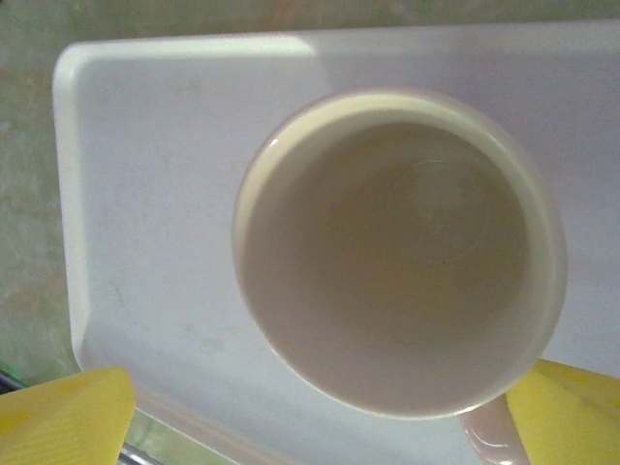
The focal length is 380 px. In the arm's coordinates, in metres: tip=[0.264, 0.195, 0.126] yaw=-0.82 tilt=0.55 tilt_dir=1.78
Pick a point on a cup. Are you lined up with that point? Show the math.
Cup: at (399, 249)
Where the gripper would land: (344, 354)
Error right in the picture: about -0.010 m (as if seen from straight overhead; perspective puts the point's pixel right of the landing spot)
Error up in the picture: about 0.013 m
Picture right, in the arm's axes = (cos(yaw), sin(yaw)) = (cos(-0.82), sin(-0.82)) = (0.682, -0.731)
Picture up, in the arm's axes = (-sin(yaw), cos(yaw)) = (0.731, 0.682)
Move = error right * picture right + error up * picture up = -0.010 * (0.682, -0.731) + 0.013 * (0.731, 0.682) = (0.003, 0.016) m
Goal = tip + move = (0.264, 0.195) + (0.003, 0.016) = (0.267, 0.211) m
Distance to move = sqrt(0.003^2 + 0.016^2) = 0.016 m
Lined up (within 0.02 m)? 0.016 < 0.02, so yes
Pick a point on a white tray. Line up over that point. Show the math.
White tray: at (165, 120)
Where the gripper would land: (344, 354)
Error right in the picture: about -0.163 m
Error up in the picture: about 0.088 m
Picture right, in the arm's axes = (cos(yaw), sin(yaw)) = (cos(-0.82), sin(-0.82)) = (0.682, -0.731)
Picture up, in the arm's axes = (-sin(yaw), cos(yaw)) = (0.731, 0.682)
Move = error right * picture right + error up * picture up = -0.163 * (0.682, -0.731) + 0.088 * (0.731, 0.682) = (-0.047, 0.179) m
Goal = tip + move = (0.264, 0.195) + (-0.047, 0.179) = (0.217, 0.374) m
Distance to move = sqrt((-0.047)^2 + 0.179^2) = 0.185 m
Lined up already (within 0.02 m)? 0.185 >= 0.02, so no
